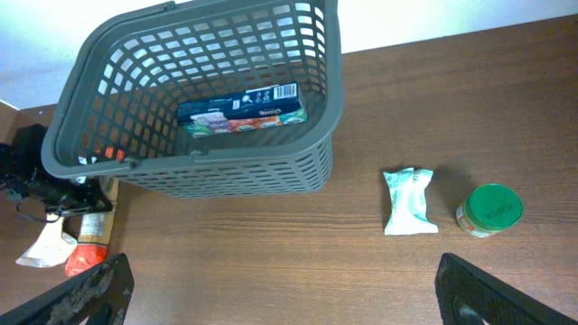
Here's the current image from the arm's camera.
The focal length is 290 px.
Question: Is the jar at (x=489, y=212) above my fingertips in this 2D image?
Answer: yes

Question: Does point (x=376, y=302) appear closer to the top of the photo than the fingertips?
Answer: no

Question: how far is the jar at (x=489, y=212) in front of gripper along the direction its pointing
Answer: 281 millimeters

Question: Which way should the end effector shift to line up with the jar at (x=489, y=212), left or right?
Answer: right

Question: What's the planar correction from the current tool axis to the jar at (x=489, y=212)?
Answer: right 290 millimeters and down 169 millimeters

